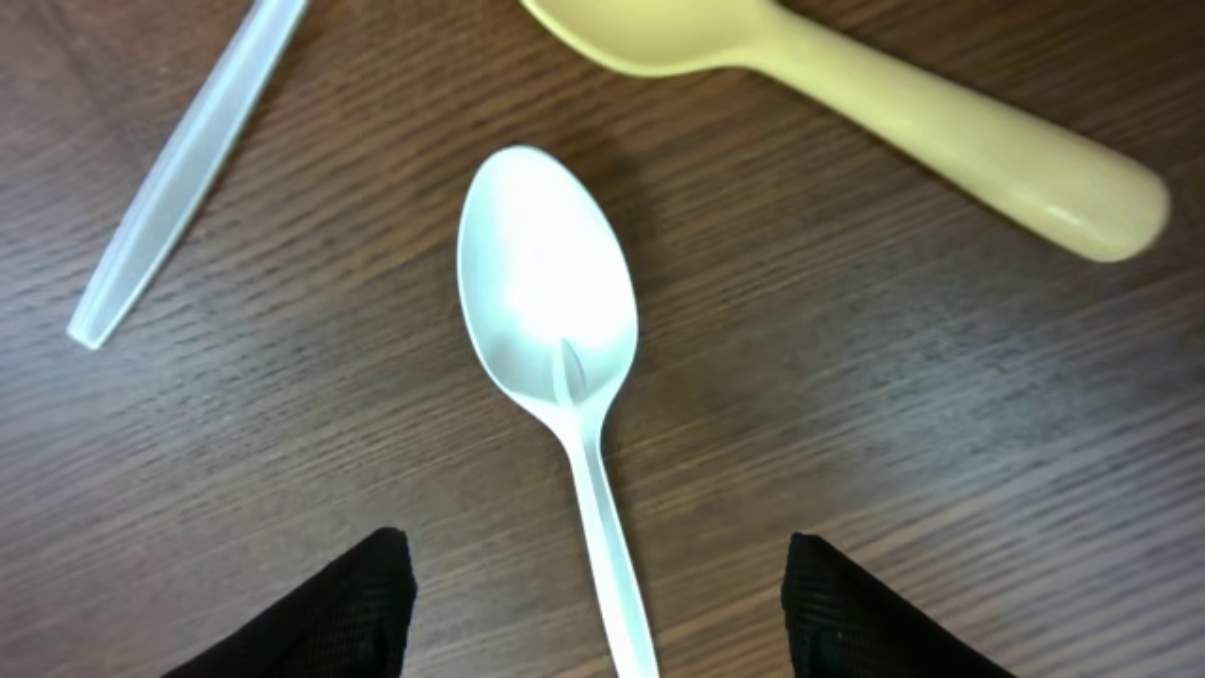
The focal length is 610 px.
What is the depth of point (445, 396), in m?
0.149
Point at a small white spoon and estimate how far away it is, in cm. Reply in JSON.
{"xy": [541, 266], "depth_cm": 13.6}
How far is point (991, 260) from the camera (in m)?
0.146
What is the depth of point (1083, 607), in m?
0.172
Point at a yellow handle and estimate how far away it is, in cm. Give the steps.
Location: (1064, 185)
Edges: (938, 173), (977, 95)
Size in pixels = sqrt((977 - 938)^2 + (173 - 95)^2) = 87 px
Physical size ≈ 1.9 cm
Depth = focal length * physical size / size in pixels = 610 * 1.9 / 87 = 13.3 cm
